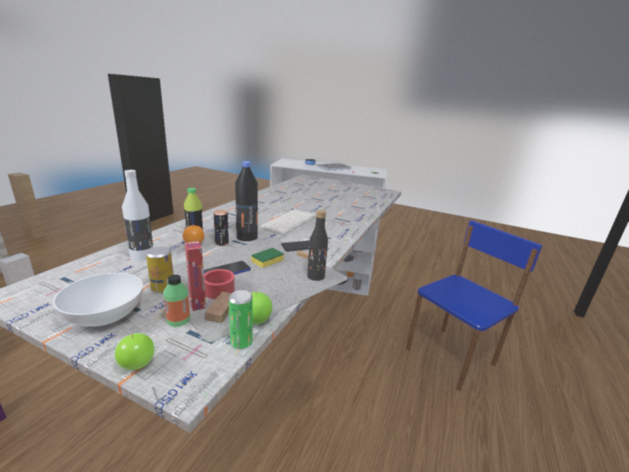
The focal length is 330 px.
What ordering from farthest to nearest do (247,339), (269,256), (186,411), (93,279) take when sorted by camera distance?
(269,256)
(93,279)
(247,339)
(186,411)

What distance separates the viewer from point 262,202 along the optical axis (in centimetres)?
182.4

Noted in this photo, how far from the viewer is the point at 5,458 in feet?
4.613

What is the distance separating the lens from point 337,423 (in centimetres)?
166.4

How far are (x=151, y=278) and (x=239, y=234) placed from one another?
44.1 centimetres

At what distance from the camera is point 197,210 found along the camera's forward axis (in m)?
1.291

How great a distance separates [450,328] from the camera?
2442mm

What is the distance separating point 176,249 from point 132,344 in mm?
593

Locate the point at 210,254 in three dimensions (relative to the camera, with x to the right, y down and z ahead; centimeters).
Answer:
(-38.1, 6.8, 121.2)

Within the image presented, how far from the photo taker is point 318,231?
1.031 metres

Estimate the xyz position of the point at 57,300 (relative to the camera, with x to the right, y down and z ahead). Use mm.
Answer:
(-622, 157, 799)

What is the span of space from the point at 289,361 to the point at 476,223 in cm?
143.8

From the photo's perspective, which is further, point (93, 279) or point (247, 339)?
point (93, 279)

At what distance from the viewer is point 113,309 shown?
2.542ft

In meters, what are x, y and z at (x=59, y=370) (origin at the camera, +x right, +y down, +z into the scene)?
(-1.420, 0.751, 1.843)

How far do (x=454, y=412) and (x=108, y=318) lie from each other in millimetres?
1752

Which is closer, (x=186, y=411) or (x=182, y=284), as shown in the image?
(x=186, y=411)

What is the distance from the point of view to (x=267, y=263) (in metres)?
1.148

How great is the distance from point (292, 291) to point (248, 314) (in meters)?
0.283

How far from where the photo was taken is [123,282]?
3.021 feet

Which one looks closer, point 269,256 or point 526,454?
point 269,256

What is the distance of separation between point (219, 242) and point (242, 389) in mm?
980

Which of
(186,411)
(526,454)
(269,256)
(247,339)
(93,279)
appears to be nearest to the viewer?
(186,411)
